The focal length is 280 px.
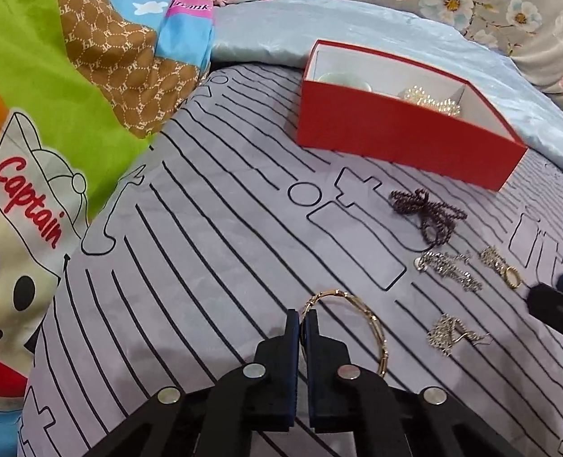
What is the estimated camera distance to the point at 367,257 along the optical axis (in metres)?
0.176

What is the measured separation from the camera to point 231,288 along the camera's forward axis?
0.516 ft

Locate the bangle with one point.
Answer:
(371, 320)

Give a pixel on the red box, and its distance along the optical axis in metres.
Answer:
(400,132), 0.213 metres

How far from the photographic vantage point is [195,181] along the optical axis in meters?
0.206

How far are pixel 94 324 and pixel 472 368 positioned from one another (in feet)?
0.788

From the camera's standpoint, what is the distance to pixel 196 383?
0.404ft

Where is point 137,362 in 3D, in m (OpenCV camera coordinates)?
(-0.081, 0.072, 0.125)

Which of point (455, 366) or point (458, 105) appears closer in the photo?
point (455, 366)

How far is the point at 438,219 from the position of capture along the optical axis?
7.83 inches

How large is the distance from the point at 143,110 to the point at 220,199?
249 millimetres

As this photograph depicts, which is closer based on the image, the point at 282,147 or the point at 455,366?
the point at 455,366

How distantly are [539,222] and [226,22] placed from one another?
0.627 metres

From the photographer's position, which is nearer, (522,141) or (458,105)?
(522,141)

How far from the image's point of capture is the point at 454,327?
0.482ft

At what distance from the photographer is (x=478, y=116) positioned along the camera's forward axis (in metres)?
0.273

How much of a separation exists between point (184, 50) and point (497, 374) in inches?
20.08

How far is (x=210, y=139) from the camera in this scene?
24.0 centimetres

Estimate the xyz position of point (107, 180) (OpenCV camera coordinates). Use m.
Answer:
(-0.168, -0.048, 0.226)
